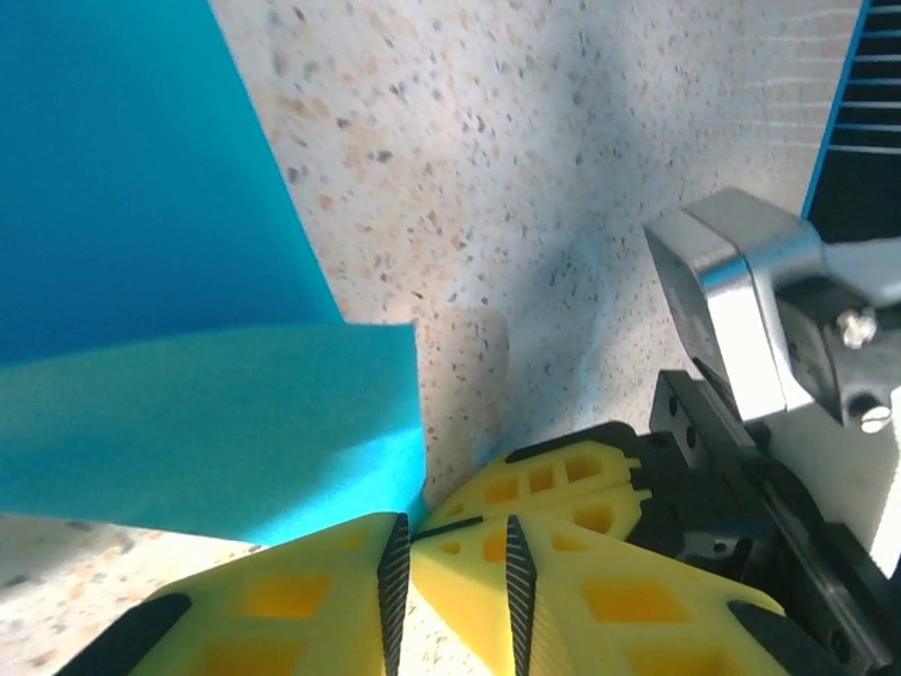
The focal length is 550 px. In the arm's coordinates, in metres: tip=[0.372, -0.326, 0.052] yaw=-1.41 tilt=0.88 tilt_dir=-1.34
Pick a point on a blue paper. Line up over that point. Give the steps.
Blue paper: at (268, 435)
Spot straight below the gripper: (328, 458)
Error right in the image ~ -0.012 m
Error up in the image ~ 0.012 m
Image right, in the arm's axes = (cos(yaw), sin(yaw)) = (cos(-1.41), sin(-1.41)) = (0.160, -0.987)
Image up, in the arm's axes = (-sin(yaw), cos(yaw)) = (0.987, 0.160)
Move = error right * image right + error up * image up = -0.012 * (0.160, -0.987) + 0.012 * (0.987, 0.160) = (0.010, 0.014) m
Target = tip + move = (0.372, -0.326) + (0.010, 0.014) = (0.382, -0.312) m
Length of the move = sqrt(0.010**2 + 0.014**2) = 0.017 m
Lined up already (within 0.02 m)? 0.017 < 0.02, so yes
